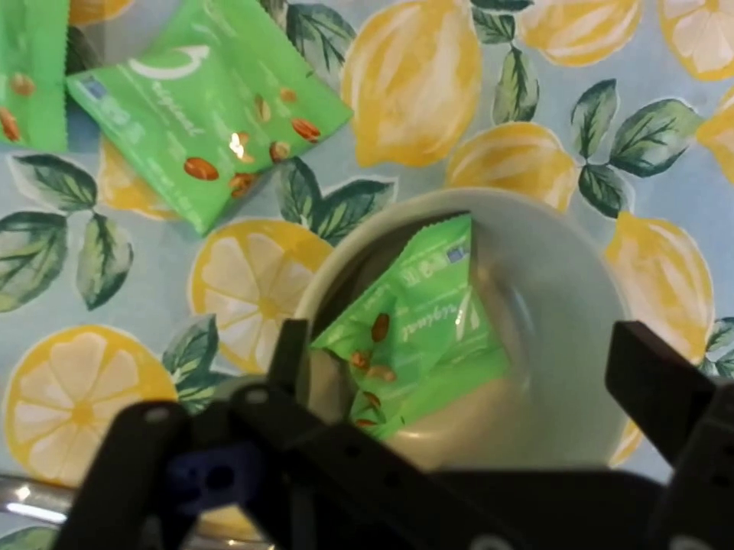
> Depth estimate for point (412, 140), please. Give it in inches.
It's about 10.8 inches away.
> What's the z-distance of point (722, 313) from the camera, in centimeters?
Close to 31.6 centimeters.
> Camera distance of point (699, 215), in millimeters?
309 millimeters.
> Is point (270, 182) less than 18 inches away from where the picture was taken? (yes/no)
Yes
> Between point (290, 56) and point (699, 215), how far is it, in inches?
About 9.1 inches apart.
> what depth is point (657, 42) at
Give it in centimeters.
Approximately 29.6 centimeters.
